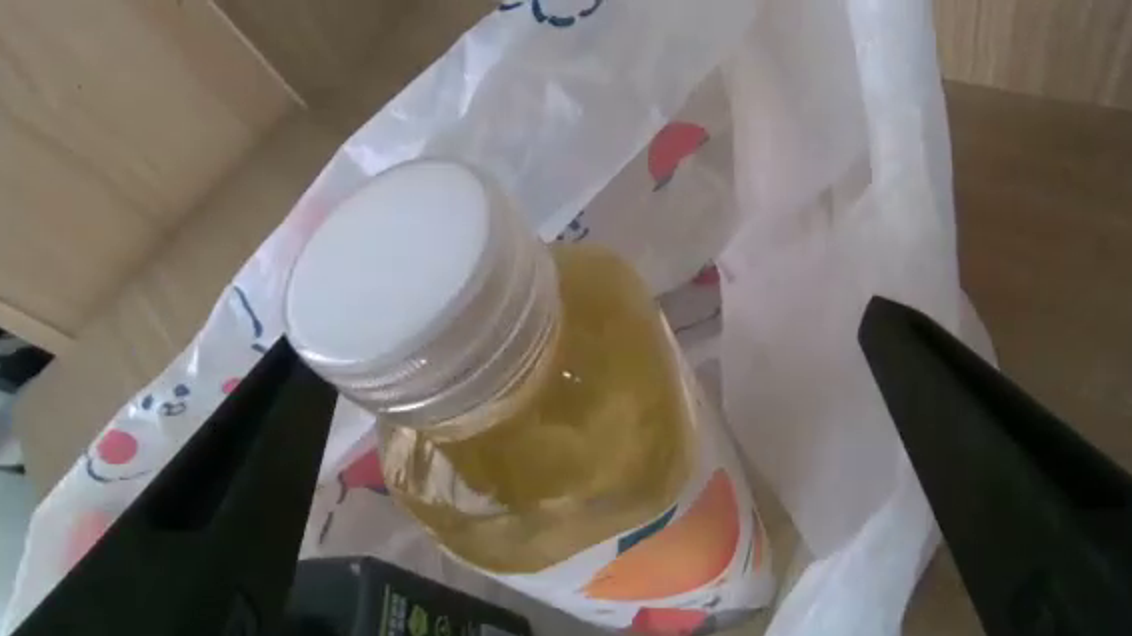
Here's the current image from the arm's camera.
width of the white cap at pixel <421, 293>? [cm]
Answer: About 3.8 cm.
